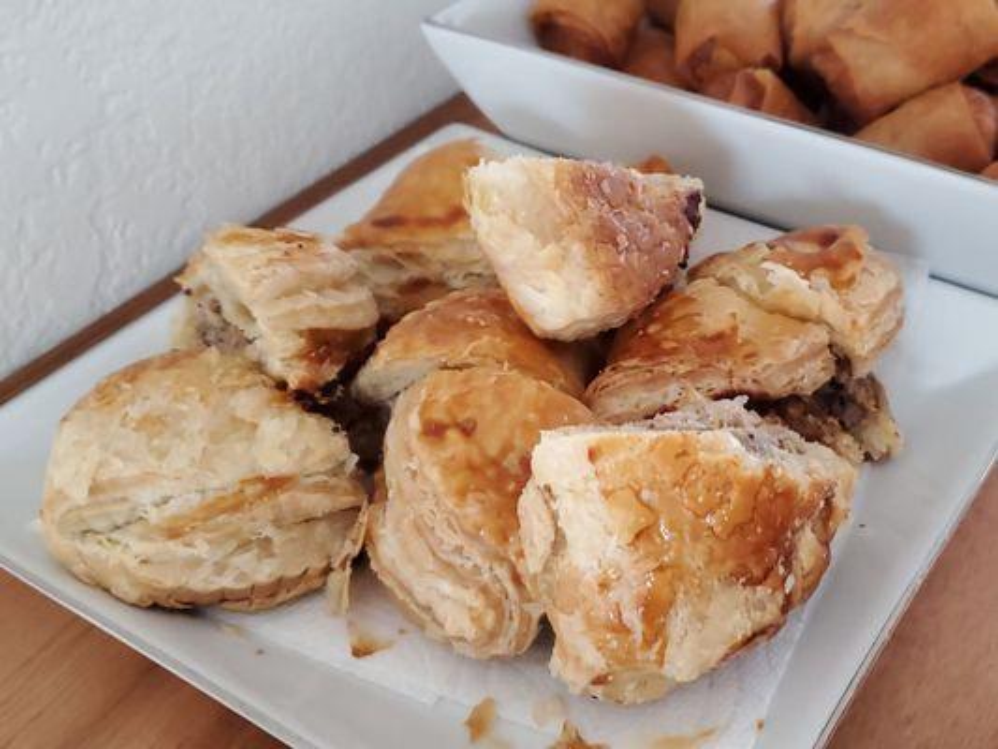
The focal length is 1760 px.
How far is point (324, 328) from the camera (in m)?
0.389
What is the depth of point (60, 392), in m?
0.412
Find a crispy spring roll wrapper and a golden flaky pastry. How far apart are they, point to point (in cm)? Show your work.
Crispy spring roll wrapper: at (759, 94), depth ≈ 47.1 cm
Golden flaky pastry: at (673, 543), depth ≈ 33.1 cm
Difference in the image plane ≈ 11.3 cm
Depth difference = 47.1 − 33.1 = 14.0 cm
Straight-line distance = √(difference in the image plane² + depth difference²) = √(11.3² + 14.0²) = 18.0 cm
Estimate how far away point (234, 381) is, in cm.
38.1
